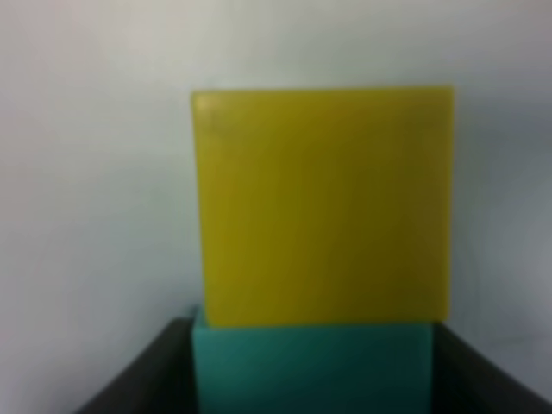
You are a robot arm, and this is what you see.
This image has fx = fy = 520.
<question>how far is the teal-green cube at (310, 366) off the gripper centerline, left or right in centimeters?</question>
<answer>0.3 centimeters right.</answer>
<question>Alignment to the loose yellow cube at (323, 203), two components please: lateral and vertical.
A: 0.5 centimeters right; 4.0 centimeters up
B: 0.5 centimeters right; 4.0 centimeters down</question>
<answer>A</answer>
